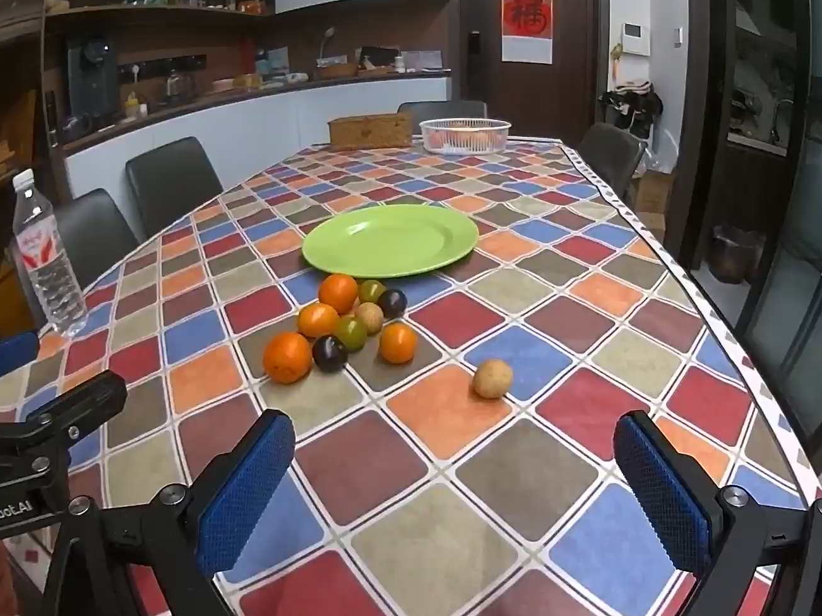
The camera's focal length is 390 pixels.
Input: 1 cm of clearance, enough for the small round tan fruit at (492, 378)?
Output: no
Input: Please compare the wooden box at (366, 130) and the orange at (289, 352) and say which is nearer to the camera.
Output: the orange
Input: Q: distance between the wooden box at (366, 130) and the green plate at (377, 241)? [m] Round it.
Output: 0.75 m
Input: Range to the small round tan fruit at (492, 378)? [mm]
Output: 263 mm
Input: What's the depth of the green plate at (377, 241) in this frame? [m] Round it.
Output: 0.49 m
